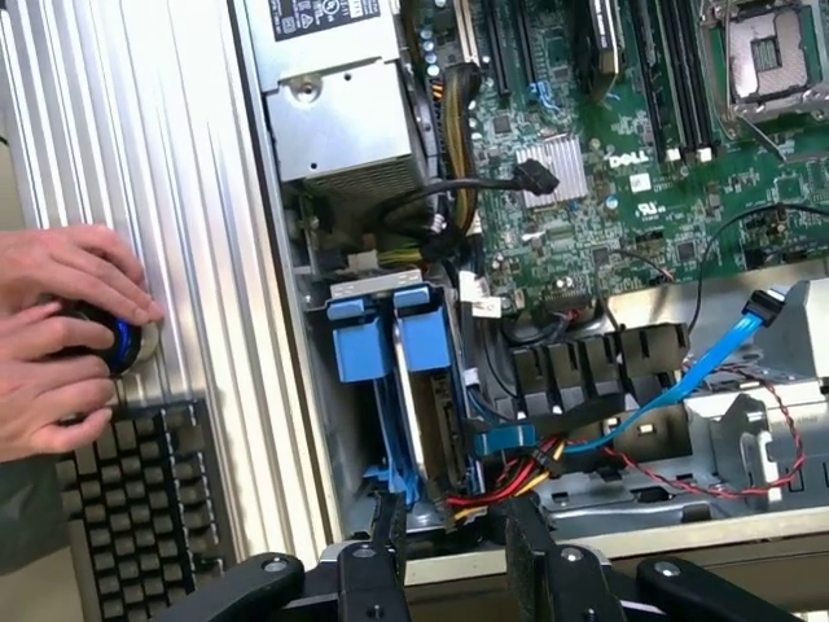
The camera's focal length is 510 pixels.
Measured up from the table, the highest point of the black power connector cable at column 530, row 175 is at 103 millimetres.
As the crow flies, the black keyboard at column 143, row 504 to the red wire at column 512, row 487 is 327 millimetres.
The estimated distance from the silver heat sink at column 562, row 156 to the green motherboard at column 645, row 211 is 72 millimetres.
